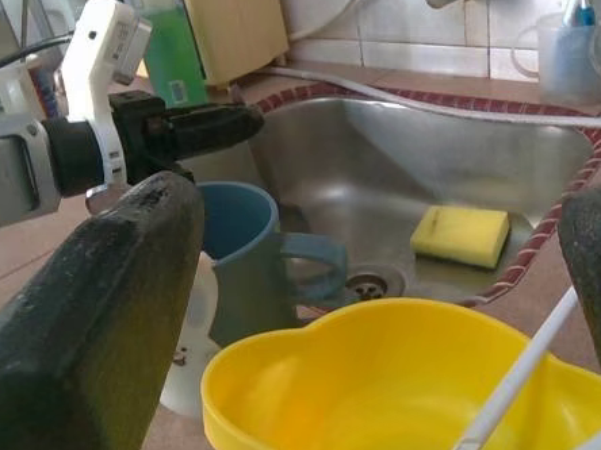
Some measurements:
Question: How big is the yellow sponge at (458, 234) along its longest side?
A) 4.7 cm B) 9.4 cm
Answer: B) 9.4 cm

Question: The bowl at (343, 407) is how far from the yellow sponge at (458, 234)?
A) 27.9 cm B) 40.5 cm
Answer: B) 40.5 cm

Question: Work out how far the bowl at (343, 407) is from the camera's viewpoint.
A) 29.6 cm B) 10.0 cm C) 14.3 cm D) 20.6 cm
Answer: D) 20.6 cm

